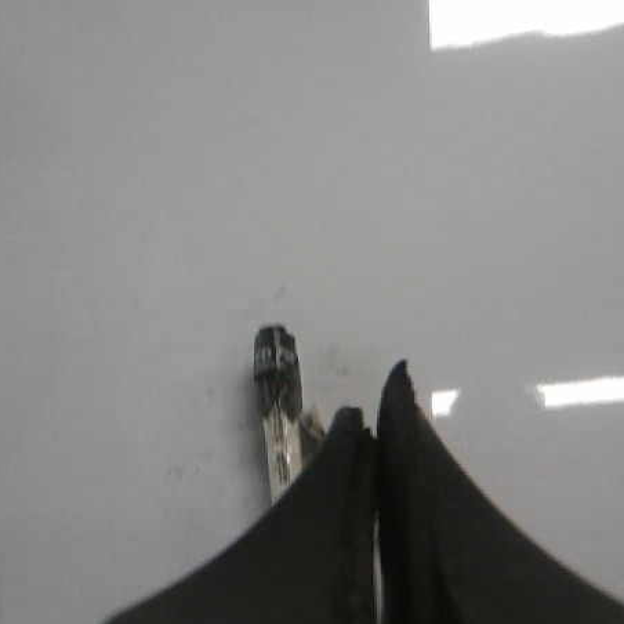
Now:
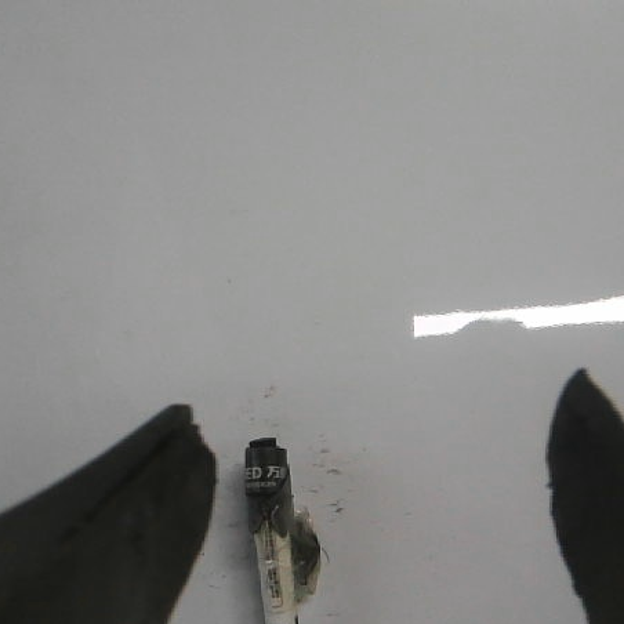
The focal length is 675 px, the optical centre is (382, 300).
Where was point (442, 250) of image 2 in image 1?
[448, 162]
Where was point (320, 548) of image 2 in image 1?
hidden
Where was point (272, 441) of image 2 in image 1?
[281, 328]
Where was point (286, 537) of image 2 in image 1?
[295, 422]
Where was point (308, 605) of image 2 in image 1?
hidden
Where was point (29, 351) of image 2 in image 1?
[47, 256]
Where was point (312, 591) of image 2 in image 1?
hidden
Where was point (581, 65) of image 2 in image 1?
out of view
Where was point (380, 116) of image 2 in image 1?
[387, 43]
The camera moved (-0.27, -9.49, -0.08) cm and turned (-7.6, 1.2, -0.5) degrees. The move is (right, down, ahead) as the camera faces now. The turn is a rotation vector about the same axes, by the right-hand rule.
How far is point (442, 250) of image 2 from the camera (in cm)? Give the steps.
Same point in image 1: (448, 162)
Lens distortion: small
With the camera's turn undone = (448, 162) rotated by (7.6, -1.2, 0.5) degrees = (438, 66)
Parallax in y = 66 − 250 = -184 px
Pixels from centre = 66 − 300 = -234 px
Depth = (focal length × move down − pixels from centre × move ahead) ÷ parallax = (675 × (-9.49) − (-234) × (-0.08)) ÷ (-184) = (-6405.75 − 18.72) ÷ (-184) = -6424.47 ÷ (-184) = 34.9 cm
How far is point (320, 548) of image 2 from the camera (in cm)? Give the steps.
Same point in image 1: hidden, so can't triangulate
Depth by eye ≈ 33.6 cm
